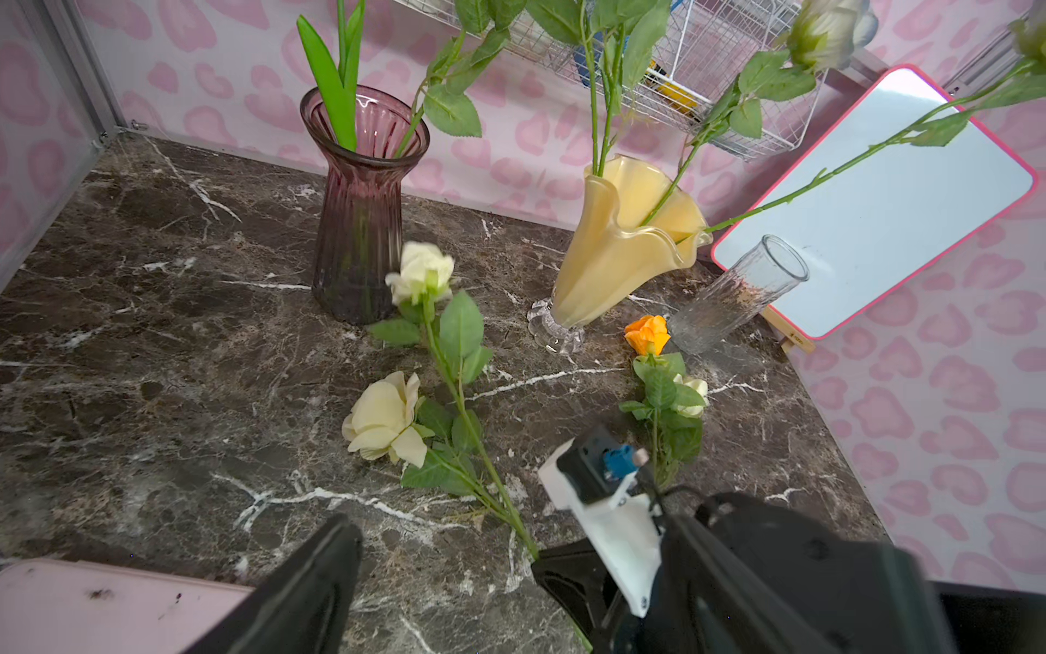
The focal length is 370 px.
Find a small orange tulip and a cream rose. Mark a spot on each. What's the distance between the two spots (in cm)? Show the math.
Small orange tulip: pixel (648, 337), depth ≈ 55.5 cm
Cream rose: pixel (379, 432), depth ≈ 33.3 cm
Offset in the image plane ≈ 33.7 cm
Depth offset = 55.5 - 33.3 = 22.2 cm
Straight-line distance = √(offset in the image plane² + depth offset²) = √(33.7² + 22.2²) = 40.4 cm
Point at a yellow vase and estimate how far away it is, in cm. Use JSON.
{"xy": [619, 253], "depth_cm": 36.5}
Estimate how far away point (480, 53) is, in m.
0.27
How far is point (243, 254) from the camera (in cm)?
43.3
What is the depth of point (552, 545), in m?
0.39
